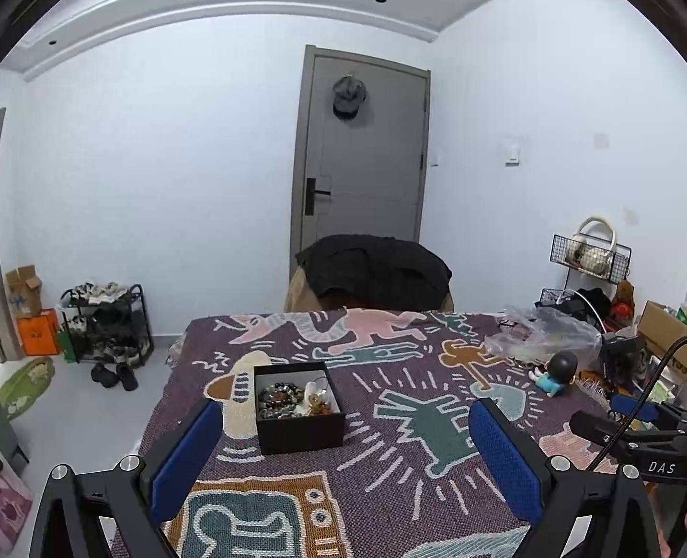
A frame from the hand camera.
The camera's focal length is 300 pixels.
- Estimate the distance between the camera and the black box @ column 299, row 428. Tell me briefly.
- The black box @ column 299, row 428 sits about 0.30m away.
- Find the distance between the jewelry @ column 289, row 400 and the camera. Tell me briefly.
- Somewhere near 0.38m.
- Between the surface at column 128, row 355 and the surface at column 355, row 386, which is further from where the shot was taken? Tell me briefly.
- Looks like the surface at column 128, row 355.
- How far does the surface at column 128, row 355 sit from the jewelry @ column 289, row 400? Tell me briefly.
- 1.72m or so.
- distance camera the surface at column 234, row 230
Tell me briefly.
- It's about 1.74m away.
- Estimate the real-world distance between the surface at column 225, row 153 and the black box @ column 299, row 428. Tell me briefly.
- That's roughly 1.73m.
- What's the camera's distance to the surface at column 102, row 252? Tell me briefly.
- Looks like 1.50m.
